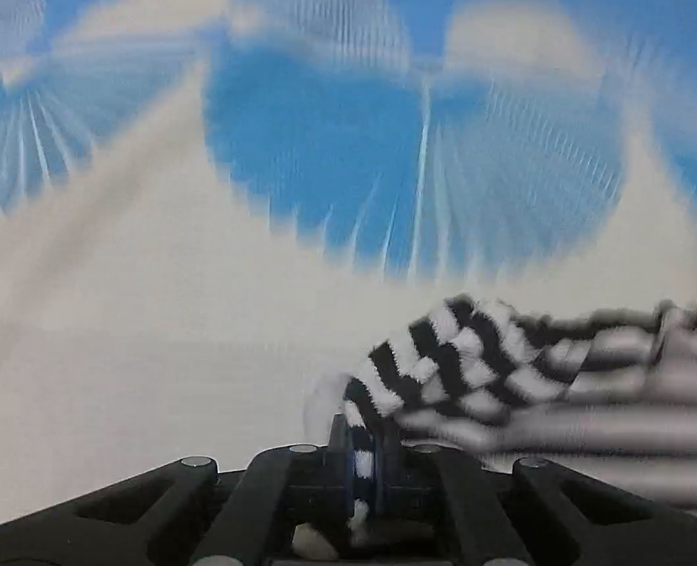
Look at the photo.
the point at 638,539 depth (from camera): 2 in.
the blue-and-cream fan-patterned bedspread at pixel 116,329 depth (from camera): 7 in.
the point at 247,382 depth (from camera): 7 in.
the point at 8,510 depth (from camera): 6 in.
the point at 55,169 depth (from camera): 9 in.
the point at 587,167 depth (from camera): 10 in.
